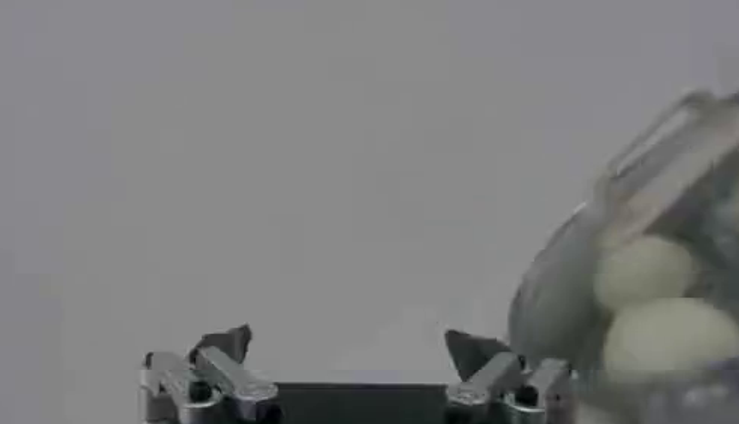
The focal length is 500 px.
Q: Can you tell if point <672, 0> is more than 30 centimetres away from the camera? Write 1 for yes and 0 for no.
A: 1
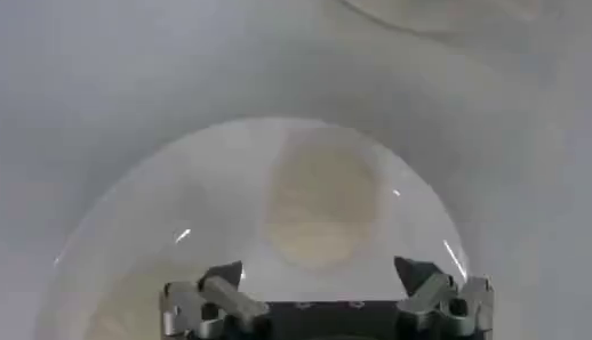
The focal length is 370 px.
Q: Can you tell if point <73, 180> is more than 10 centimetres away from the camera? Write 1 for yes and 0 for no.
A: 1
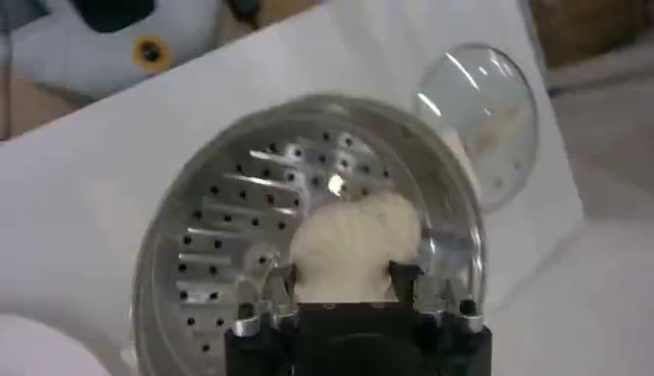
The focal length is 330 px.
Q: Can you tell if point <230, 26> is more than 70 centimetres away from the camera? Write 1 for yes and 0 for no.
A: 1
